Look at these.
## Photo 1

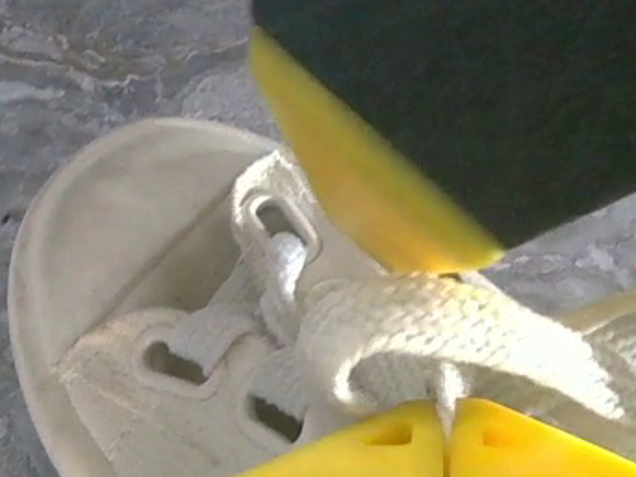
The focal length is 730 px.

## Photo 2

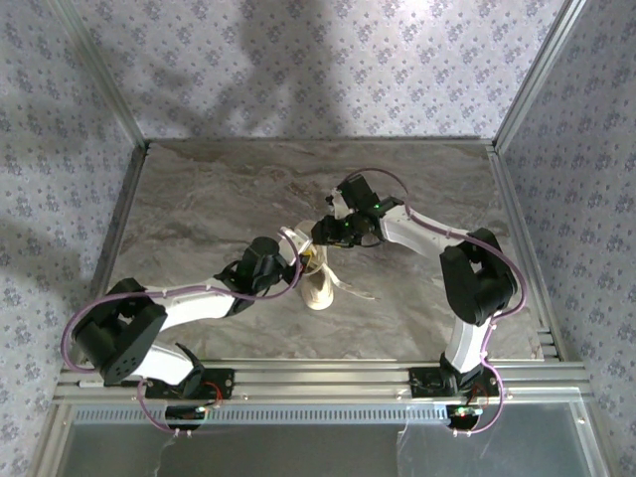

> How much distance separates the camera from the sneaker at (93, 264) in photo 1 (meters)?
0.171
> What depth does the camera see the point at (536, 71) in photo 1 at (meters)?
0.057
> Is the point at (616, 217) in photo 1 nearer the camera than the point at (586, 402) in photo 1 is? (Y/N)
N
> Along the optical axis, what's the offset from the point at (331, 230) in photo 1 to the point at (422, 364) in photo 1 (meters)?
-0.069
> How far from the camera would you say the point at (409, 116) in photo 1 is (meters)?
0.068
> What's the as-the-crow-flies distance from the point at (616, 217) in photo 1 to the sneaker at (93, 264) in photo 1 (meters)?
0.147
